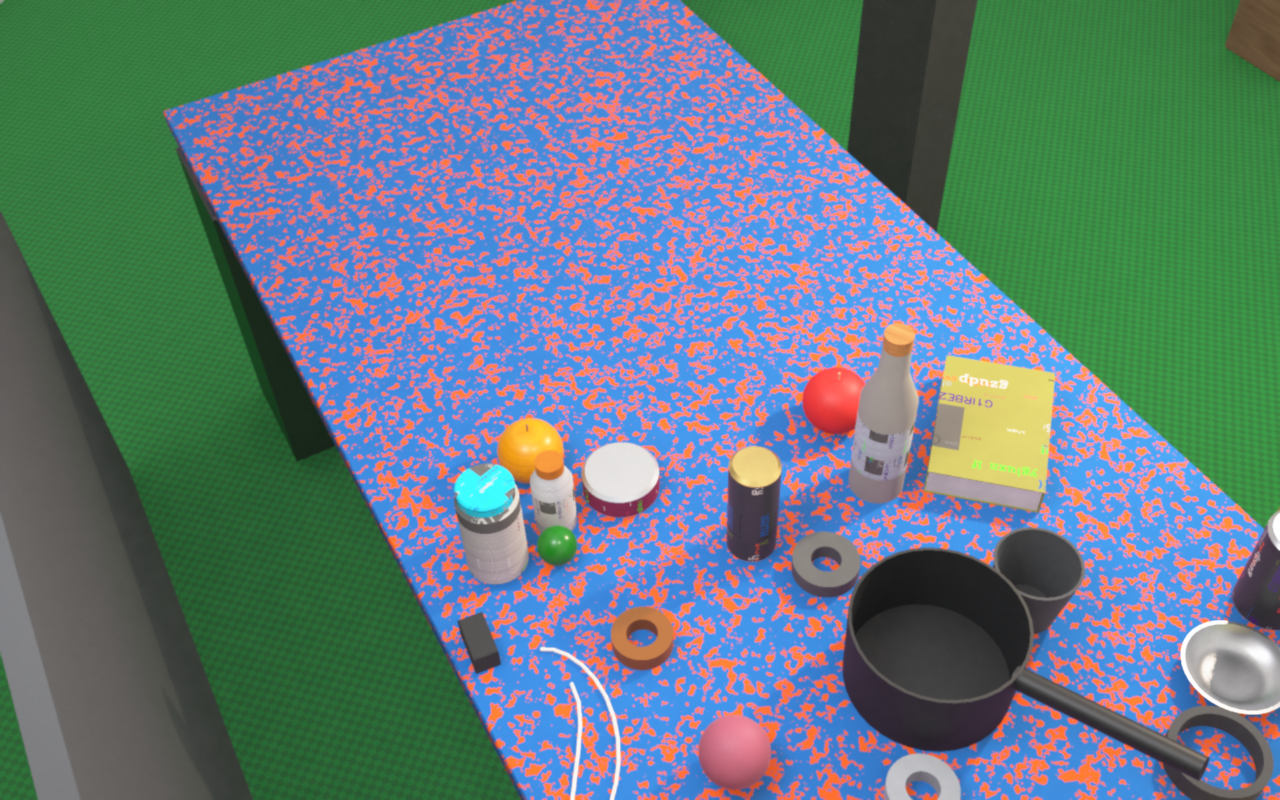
The camera sees the jar at (x=491, y=523) at a depth of 1.3 meters.
Of the book at (x=992, y=434) and the point at (x=327, y=195), the more remote from the camera is the point at (x=327, y=195).
In camera coordinates, the bottle at (x=885, y=421) has a depth of 1.3 meters.
The camera is separated from the bowl at (x=1233, y=666) by 1.3 meters.
